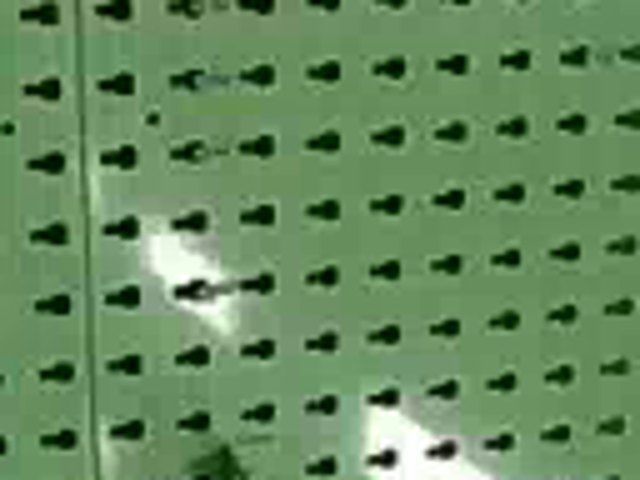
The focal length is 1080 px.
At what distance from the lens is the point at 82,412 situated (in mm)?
753

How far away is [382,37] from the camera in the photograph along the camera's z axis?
0.78 m

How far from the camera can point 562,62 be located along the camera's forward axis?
2.796 ft

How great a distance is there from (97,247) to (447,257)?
0.27m

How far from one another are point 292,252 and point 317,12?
6.70 inches

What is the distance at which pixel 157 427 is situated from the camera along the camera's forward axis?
0.78 m

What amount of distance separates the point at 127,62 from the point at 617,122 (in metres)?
0.39

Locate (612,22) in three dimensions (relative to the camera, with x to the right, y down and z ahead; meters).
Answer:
(0.207, -0.162, 0.848)

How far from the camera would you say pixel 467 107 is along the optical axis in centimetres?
81.6

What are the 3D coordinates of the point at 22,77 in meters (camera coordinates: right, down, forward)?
(-0.193, -0.106, 0.677)

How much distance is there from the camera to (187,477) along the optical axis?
799mm

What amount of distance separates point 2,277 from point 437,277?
1.064 feet

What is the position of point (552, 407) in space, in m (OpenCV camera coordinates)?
(0.172, 0.128, 0.912)

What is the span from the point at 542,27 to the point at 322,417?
0.33 metres

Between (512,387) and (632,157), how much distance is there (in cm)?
19.8

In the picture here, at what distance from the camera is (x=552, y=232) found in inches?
34.32

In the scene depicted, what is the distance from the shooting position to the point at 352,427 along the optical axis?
844 mm

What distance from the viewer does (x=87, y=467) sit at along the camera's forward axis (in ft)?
2.51
